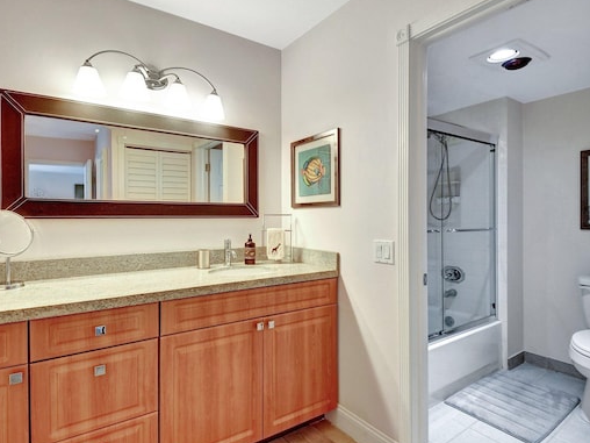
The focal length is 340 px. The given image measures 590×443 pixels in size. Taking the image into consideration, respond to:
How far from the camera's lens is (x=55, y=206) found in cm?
161

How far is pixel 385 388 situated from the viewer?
1758 mm

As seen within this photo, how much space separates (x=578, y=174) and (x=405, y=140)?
202cm

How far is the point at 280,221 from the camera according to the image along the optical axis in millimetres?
2418

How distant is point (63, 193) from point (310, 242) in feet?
4.62

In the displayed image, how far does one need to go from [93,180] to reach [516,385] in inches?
122

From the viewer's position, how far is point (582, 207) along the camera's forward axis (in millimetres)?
2782

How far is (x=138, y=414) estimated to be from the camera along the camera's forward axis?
52.1 inches

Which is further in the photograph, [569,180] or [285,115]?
[569,180]

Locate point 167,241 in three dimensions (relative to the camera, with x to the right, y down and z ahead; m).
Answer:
(-0.76, 0.12, 1.98)

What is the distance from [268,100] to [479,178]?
1936 millimetres

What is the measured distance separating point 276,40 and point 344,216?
4.26 feet

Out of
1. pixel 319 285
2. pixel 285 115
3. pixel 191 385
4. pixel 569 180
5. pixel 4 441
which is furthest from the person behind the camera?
pixel 569 180

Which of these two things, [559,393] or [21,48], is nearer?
[21,48]

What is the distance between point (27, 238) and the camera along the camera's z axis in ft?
4.80

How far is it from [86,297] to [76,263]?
0.54 m

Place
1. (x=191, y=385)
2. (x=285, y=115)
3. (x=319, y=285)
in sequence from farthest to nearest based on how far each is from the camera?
(x=285, y=115) → (x=319, y=285) → (x=191, y=385)

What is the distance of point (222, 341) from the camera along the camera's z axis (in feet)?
5.11

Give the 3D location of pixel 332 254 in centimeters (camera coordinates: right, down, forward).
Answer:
(21, 19, 203)

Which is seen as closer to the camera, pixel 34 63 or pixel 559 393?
pixel 34 63

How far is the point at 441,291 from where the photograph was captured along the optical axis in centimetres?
304

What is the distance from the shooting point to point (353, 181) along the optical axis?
192 cm

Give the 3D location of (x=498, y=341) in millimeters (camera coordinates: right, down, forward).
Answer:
(1590, 942, 2863)
